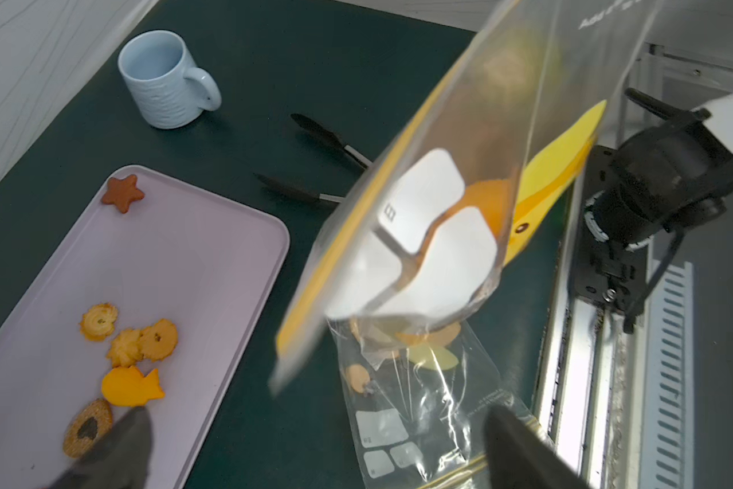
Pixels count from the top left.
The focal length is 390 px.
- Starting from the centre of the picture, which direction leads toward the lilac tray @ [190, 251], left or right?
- left
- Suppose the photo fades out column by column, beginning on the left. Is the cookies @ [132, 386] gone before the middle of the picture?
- yes
